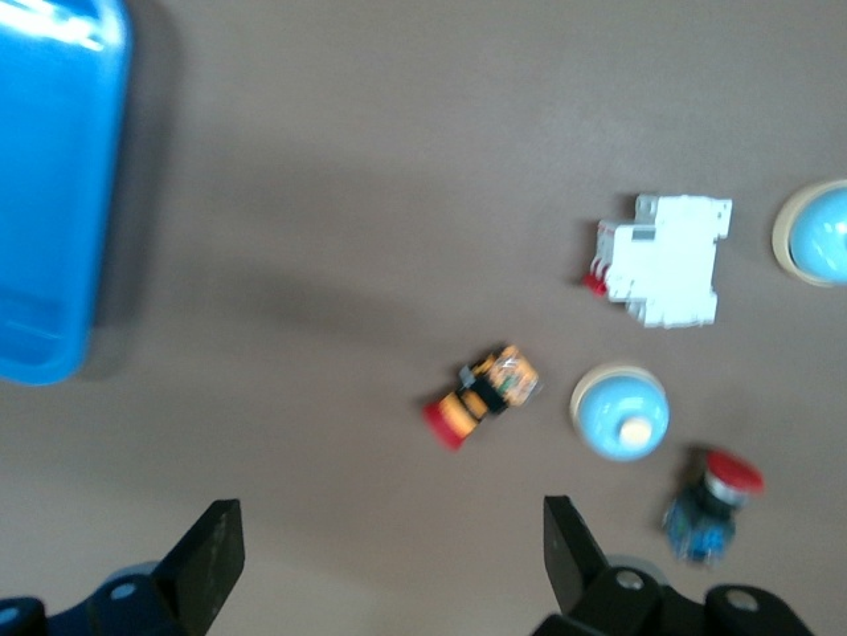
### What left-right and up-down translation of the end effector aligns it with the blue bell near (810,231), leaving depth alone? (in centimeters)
Right: 24.4 cm and up: 9.6 cm.

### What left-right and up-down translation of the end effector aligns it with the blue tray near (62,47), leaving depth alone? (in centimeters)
Left: 20.8 cm and up: 20.7 cm.

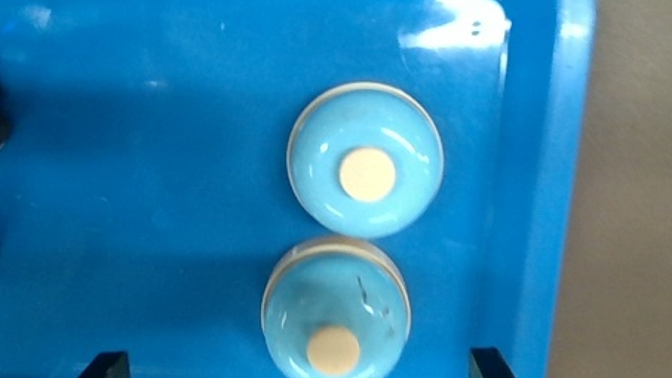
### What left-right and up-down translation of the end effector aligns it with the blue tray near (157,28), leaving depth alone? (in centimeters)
Left: 6.4 cm and up: 10.1 cm.

